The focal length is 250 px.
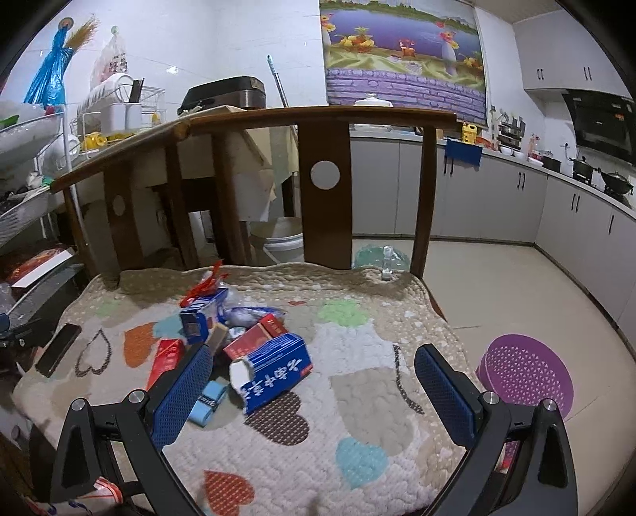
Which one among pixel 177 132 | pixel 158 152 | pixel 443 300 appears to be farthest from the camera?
pixel 443 300

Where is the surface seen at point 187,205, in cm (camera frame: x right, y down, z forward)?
(-23.6, -12.9, 40.4)

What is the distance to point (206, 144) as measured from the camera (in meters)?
0.357

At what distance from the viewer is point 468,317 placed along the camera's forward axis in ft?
3.216

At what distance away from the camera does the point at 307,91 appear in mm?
1642

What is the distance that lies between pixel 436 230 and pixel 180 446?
189.7 centimetres

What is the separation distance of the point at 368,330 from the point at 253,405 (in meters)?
0.208

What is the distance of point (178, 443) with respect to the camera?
0.666 feet

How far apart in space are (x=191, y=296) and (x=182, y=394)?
309 mm

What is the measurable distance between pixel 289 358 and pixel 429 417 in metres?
0.185

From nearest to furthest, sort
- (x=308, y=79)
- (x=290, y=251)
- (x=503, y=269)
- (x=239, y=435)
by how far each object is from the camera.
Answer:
(x=239, y=435) < (x=290, y=251) < (x=503, y=269) < (x=308, y=79)

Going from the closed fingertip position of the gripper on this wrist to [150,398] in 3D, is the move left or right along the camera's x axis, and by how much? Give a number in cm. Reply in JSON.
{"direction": "left", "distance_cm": 5.6}

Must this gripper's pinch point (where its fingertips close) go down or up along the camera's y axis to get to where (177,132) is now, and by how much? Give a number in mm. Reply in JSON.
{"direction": "up", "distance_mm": 265}

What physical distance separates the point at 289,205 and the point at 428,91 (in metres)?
1.727

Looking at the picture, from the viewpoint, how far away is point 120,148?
34.2 centimetres

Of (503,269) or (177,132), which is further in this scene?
(503,269)

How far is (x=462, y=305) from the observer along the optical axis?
3.483ft

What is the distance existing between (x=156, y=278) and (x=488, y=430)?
585 millimetres

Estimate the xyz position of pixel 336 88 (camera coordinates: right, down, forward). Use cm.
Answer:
(20.0, -155.7, 161.1)

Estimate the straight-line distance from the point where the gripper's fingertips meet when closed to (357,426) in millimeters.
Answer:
177

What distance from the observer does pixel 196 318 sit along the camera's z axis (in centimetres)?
28.6

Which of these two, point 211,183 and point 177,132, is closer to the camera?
point 177,132

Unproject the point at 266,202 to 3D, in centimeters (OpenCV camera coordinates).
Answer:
(-9.6, -14.9, 48.6)

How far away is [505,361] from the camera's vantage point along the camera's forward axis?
35.2cm

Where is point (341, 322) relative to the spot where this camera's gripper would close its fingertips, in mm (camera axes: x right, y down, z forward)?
(46, 43, 264)

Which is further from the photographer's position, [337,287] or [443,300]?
[443,300]

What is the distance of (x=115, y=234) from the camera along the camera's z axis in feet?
1.406
